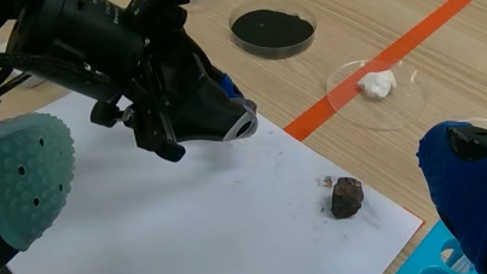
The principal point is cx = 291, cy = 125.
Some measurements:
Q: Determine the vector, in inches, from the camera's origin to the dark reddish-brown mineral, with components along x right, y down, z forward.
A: (1.5, 1.8, 13.0)
